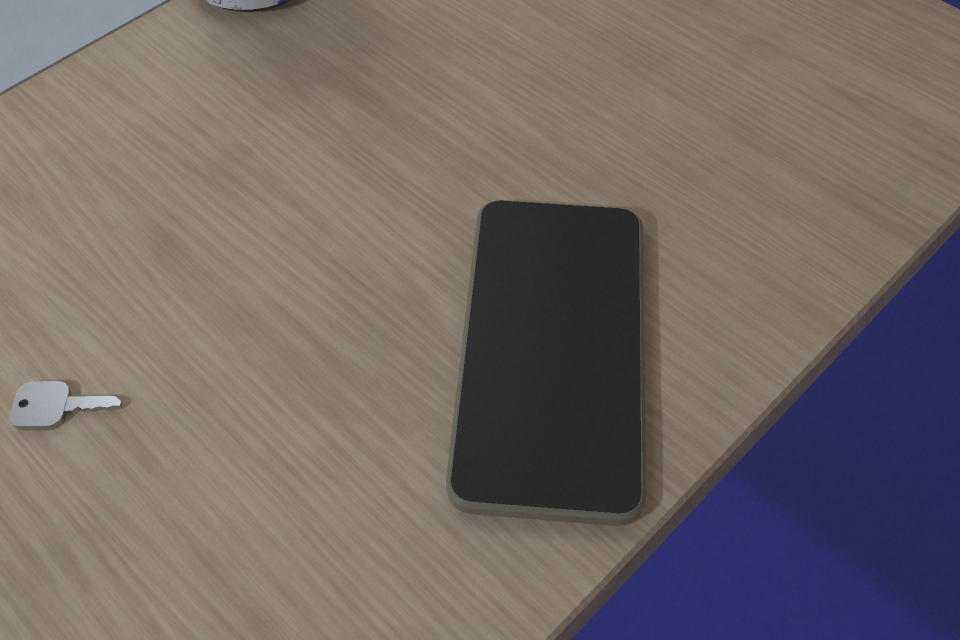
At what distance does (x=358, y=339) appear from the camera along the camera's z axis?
0.43 meters

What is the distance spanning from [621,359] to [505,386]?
0.162 ft

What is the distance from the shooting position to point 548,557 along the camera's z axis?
1.216 feet

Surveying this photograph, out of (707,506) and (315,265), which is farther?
(707,506)

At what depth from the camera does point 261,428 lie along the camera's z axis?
402 mm

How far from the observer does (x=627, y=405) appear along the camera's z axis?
39.9 cm

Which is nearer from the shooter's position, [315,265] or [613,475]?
[613,475]

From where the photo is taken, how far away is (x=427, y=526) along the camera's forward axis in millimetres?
378

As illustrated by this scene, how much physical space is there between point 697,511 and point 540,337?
0.83 metres

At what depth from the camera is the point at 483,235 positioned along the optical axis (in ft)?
1.48

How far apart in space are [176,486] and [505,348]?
5.50 inches

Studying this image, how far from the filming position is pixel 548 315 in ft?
1.40

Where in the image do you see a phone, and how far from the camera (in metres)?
[552,367], 0.410 metres

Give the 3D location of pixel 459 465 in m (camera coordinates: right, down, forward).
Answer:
(-0.008, 0.055, 0.384)

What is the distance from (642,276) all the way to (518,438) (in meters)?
0.10

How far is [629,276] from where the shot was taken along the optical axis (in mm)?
438

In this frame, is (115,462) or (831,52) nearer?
(115,462)

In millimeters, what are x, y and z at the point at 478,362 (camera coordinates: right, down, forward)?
(-1, 17, 411)
